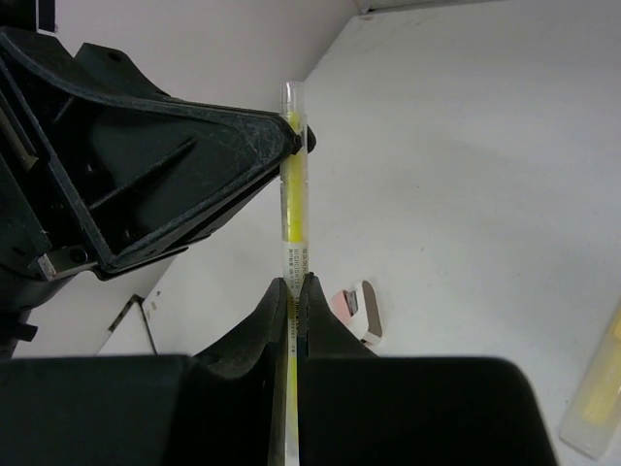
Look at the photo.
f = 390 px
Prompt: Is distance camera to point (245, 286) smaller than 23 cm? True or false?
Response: false

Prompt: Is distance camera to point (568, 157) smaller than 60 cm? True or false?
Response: true

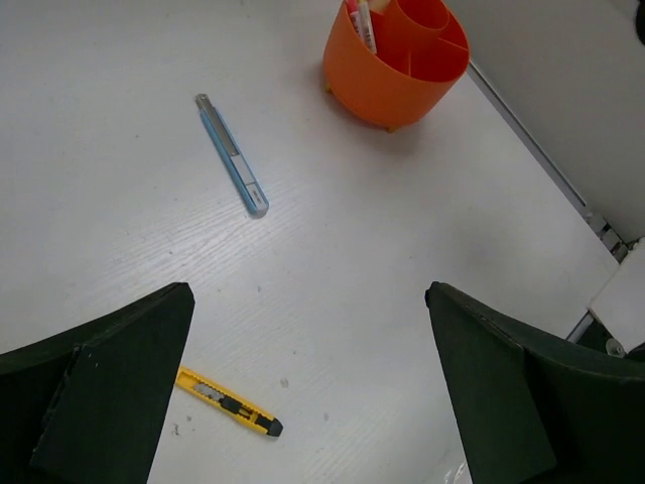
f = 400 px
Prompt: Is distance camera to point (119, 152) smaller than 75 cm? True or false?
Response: true

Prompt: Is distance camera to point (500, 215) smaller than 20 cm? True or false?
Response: false

